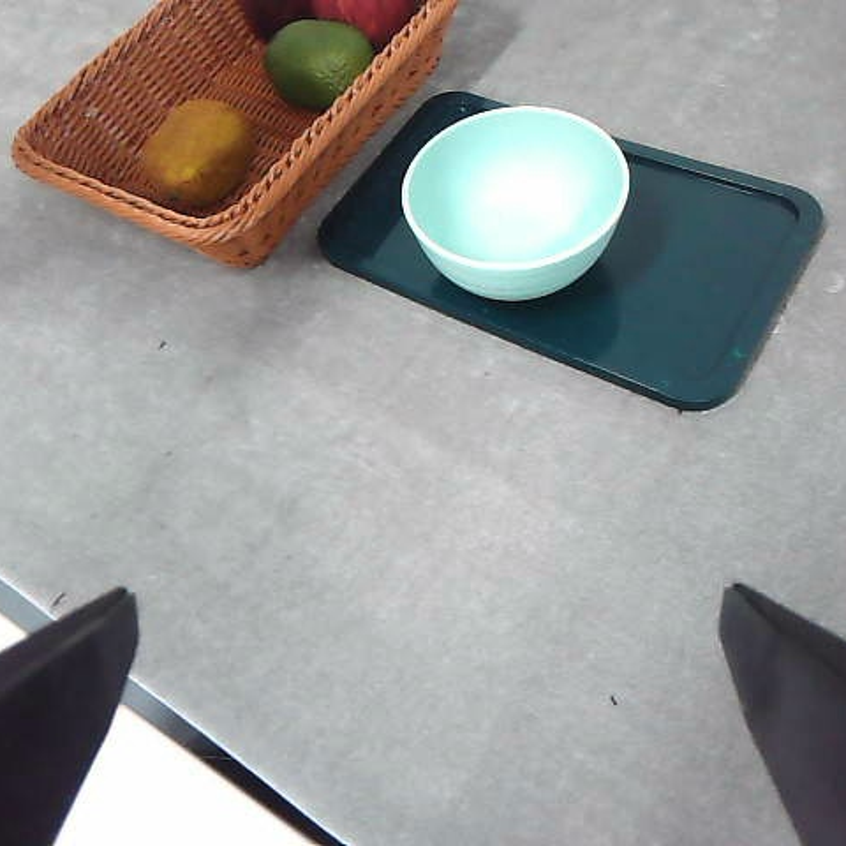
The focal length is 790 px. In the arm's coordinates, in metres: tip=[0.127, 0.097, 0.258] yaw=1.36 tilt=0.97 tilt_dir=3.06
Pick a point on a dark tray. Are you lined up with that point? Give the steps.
Dark tray: pixel (670, 318)
Going straight down, the gripper lands at: (540, 824)
Error right in the picture ≈ 0.090 m
Error up in the picture ≈ 0.244 m
Picture right, in the arm's axes = (cos(yaw), sin(yaw)) = (cos(1.36), sin(1.36)) = (0.209, 0.978)
Picture up, in the arm's axes = (-sin(yaw), cos(yaw)) = (-0.978, 0.209)
Move = error right * picture right + error up * picture up = 0.090 * (0.209, 0.978) + 0.244 * (-0.978, 0.209) = (-0.220, 0.139) m
Goal = tip + move = (0.127, 0.097) + (-0.220, 0.139) = (-0.093, 0.236) m
Length of the move = sqrt((-0.220)^2 + 0.139^2) = 0.260 m
Lined up (within 0.02 m)? 0.260 >= 0.02, so no
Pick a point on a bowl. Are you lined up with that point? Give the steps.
Bowl: pixel (513, 194)
Going straight down, the gripper lands at: (540, 824)
Error right in the picture ≈ 0.012 m (measured parallel to the ground, though from here the point appears left of the landing spot)
Error up in the picture ≈ 0.332 m
Picture right, in the arm's axes = (cos(yaw), sin(yaw)) = (cos(1.36), sin(1.36)) = (0.209, 0.978)
Picture up, in the arm's axes = (-sin(yaw), cos(yaw)) = (-0.978, 0.209)
Move = error right * picture right + error up * picture up = 0.012 * (0.209, 0.978) + 0.332 * (-0.978, 0.209) = (-0.322, 0.081) m
Goal = tip + move = (0.127, 0.097) + (-0.322, 0.081) = (-0.195, 0.178) m
Length of the move = sqrt((-0.322)^2 + 0.081^2) = 0.332 m
Lined up (within 0.02 m)? 0.332 >= 0.02, so no
